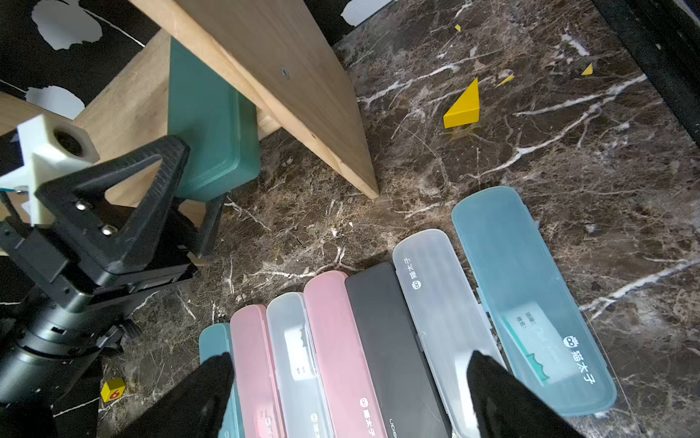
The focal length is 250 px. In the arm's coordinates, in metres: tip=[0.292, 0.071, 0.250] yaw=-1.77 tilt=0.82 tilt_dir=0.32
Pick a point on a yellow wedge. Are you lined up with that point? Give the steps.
Yellow wedge: pixel (463, 108)
Where the gripper would land, going straight down: (439, 313)
Gap right in the image ≈ 0.049 m
Gap up in the image ≈ 0.231 m
Image right, in the arm's axes = (cos(yaw), sin(yaw)) = (cos(-1.77), sin(-1.77)) = (-0.198, -0.980)
Image up, in the arm's axes = (-sin(yaw), cos(yaw)) = (0.980, -0.198)
Move = gap right × image right + gap up × image up = 0.049 × (-0.198, -0.980) + 0.231 × (0.980, -0.198) = (0.217, -0.094) m
New position = tip + move = (0.292, 0.071) + (0.217, -0.094) = (0.509, -0.023) m
Length of the move = √(0.217² + (-0.094)²) = 0.236 m
Lined up (within 0.02 m)? 0.236 ≥ 0.02, so no
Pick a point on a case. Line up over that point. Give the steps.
Case: pixel (212, 133)
Where the gripper would land, going straight down: (439, 313)
Gap right in the image ≈ -0.104 m
Gap up in the image ≈ 0.122 m
Image right, in the arm's axes = (cos(yaw), sin(yaw)) = (cos(-1.77), sin(-1.77)) = (-0.198, -0.980)
Image up, in the arm's axes = (-sin(yaw), cos(yaw)) = (0.980, -0.198)
Move = gap right × image right + gap up × image up = -0.104 × (-0.198, -0.980) + 0.122 × (0.980, -0.198) = (0.140, 0.078) m
New position = tip + move = (0.292, 0.071) + (0.140, 0.078) = (0.432, 0.149) m
Length of the move = √(0.140² + 0.078²) = 0.160 m
Already lined up (within 0.02 m)? 0.160 ≥ 0.02, so no
